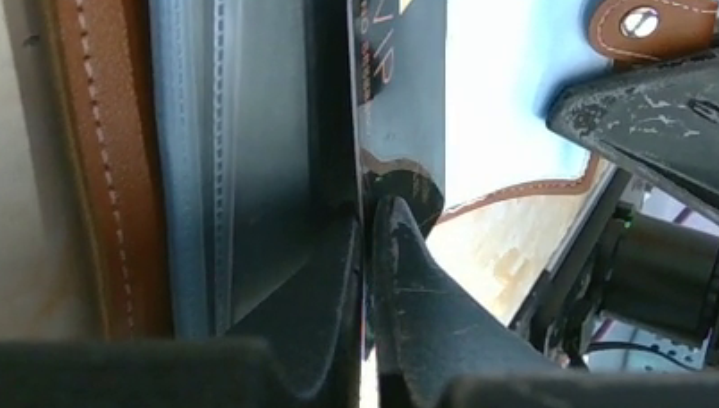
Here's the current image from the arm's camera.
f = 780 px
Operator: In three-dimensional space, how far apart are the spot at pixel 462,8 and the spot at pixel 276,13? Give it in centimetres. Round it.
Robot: 7
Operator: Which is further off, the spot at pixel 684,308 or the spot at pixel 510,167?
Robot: spot at pixel 684,308
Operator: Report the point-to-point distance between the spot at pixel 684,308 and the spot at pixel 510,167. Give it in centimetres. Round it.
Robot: 24
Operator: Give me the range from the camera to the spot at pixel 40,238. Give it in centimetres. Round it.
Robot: 10
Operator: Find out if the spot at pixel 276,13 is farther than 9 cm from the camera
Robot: yep
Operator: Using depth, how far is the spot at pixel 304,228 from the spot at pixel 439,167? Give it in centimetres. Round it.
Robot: 6
